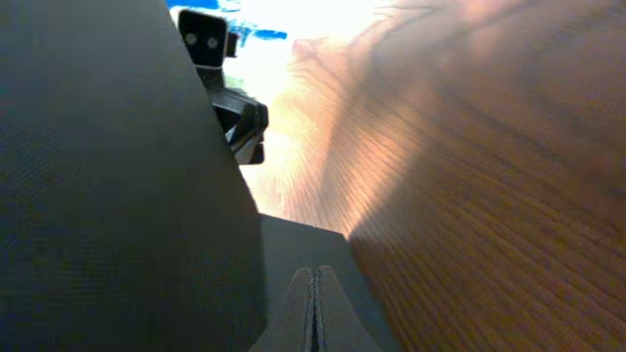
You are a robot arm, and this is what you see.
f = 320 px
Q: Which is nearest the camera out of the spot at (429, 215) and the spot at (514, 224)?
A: the spot at (514, 224)
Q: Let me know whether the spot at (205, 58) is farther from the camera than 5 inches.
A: yes
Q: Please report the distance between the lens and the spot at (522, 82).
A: about 6.3 inches
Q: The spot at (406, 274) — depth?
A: about 7.9 inches
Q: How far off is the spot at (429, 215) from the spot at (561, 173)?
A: about 3.0 inches
